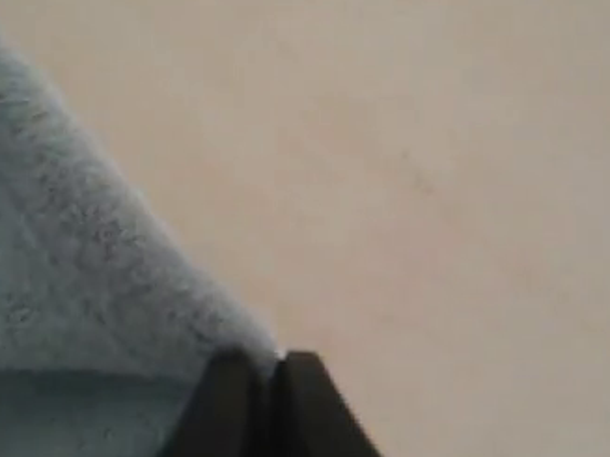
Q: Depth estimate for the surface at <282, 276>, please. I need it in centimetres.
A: 38.0cm
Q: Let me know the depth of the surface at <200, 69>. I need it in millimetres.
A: 400mm
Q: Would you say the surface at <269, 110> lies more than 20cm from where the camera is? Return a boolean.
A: True
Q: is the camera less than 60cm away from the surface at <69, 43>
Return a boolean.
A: True
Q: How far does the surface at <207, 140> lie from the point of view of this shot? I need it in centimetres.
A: 39.1cm
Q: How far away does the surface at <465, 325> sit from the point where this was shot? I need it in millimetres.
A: 383mm
